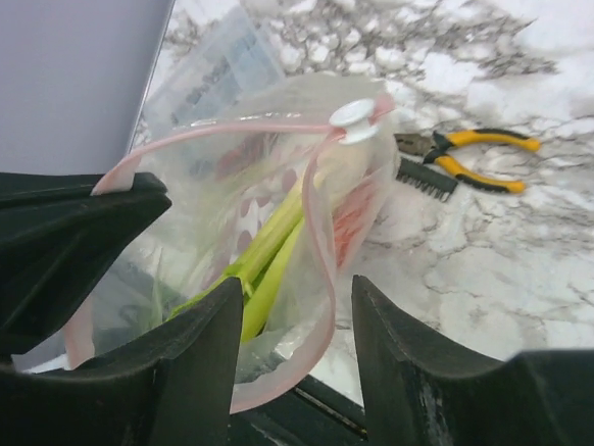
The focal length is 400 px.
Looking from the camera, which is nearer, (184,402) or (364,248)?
(184,402)

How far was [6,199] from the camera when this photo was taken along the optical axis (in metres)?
0.141

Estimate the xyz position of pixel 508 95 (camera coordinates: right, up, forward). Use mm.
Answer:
(203, 122, 377)

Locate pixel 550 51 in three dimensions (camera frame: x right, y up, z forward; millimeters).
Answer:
(234, 158, 361)

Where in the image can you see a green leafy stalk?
[260,260]

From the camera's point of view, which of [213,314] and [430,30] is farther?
[430,30]

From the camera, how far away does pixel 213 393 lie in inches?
3.99

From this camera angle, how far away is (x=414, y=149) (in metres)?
0.409

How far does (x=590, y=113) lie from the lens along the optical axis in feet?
1.119

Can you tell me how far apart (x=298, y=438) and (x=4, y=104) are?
0.575 metres

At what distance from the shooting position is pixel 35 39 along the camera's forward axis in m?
0.556

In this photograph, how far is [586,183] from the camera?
337mm

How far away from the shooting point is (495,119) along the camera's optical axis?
1.247 feet

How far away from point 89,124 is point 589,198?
0.675 metres

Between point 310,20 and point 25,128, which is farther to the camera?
point 25,128

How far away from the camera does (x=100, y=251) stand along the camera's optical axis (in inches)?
6.84

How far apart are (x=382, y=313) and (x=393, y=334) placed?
0.013 meters

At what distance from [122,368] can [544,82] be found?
1.378 ft
